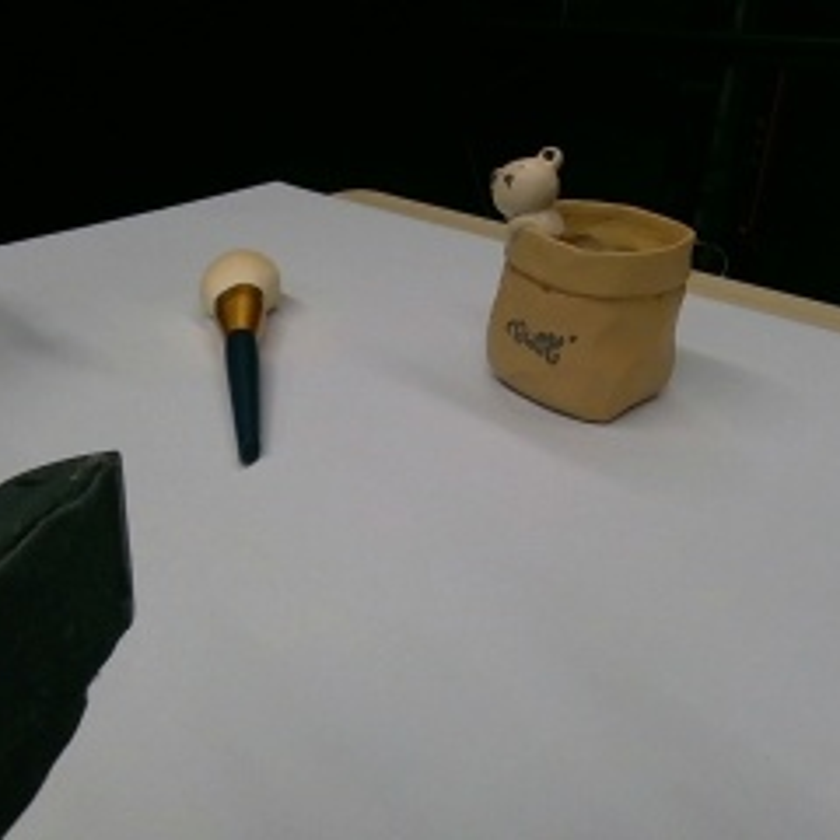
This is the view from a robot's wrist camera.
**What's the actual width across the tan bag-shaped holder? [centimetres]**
7.6cm

